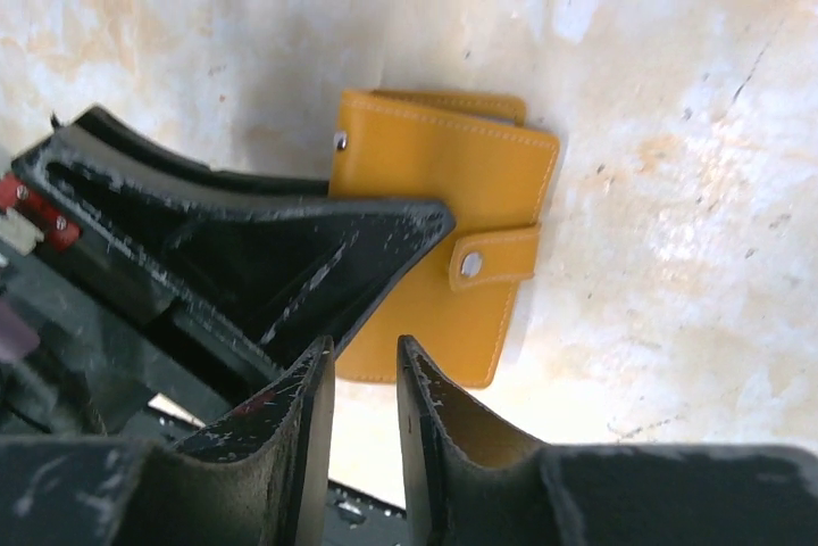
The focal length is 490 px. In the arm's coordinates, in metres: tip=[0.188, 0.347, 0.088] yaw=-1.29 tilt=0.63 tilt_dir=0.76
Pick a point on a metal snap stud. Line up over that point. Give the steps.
Metal snap stud: at (469, 267)
Where the gripper would land: (421, 272)
Gap right in the picture ≈ 0.024 m
Gap up in the picture ≈ 0.013 m
Picture right, in the arm's axes = (cos(yaw), sin(yaw)) = (cos(-1.29), sin(-1.29)) = (0.277, -0.961)
Picture up, in the arm's axes = (-sin(yaw), cos(yaw)) = (0.961, 0.277)
Move = gap right × picture right + gap up × picture up = 0.024 × (0.277, -0.961) + 0.013 × (0.961, 0.277) = (0.019, -0.019) m
Target = tip + move = (0.188, 0.347) + (0.019, -0.019) = (0.207, 0.328) m
Length of the move = √(0.019² + (-0.019)²) = 0.027 m
Lined up to begin with (within 0.02 m)? 0.027 ≥ 0.02, so no
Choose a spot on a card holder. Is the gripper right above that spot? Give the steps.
Card holder: at (436, 145)
Where the gripper would land: (421, 272)
Gap right in the picture ≈ 0.011 m
Gap up in the picture ≈ 0.056 m
Picture right, in the arm's axes = (cos(yaw), sin(yaw)) = (cos(-1.29), sin(-1.29)) = (0.277, -0.961)
Picture up, in the arm's axes = (-sin(yaw), cos(yaw)) = (0.961, 0.277)
Move = gap right × picture right + gap up × picture up = 0.011 × (0.277, -0.961) + 0.056 × (0.961, 0.277) = (0.057, 0.005) m
Target = tip + move = (0.188, 0.347) + (0.057, 0.005) = (0.245, 0.352) m
Length of the move = √(0.057² + 0.005²) = 0.057 m
Lined up (within 0.02 m)? 0.057 ≥ 0.02, so no
